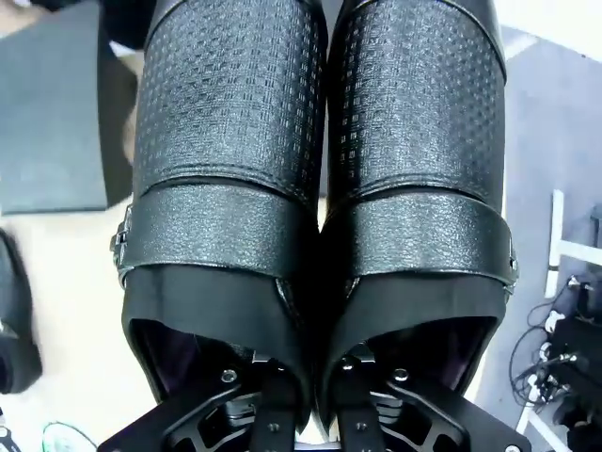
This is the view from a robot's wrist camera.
- For this image, determine the depth of point (130, 164). (in inches)
- Approximately 16 inches
- From the camera, how far is point (102, 175), in inches?
- Approximately 13 inches
- What distance separates point (545, 313) from the camera, in inches?
- Approximately 52 inches
- Estimate the real-world distance between point (24, 373) and point (102, 175). (in inches)
- Approximately 15 inches
- I want the one farther from the camera, point (134, 406) or point (455, 272).
- Point (134, 406)
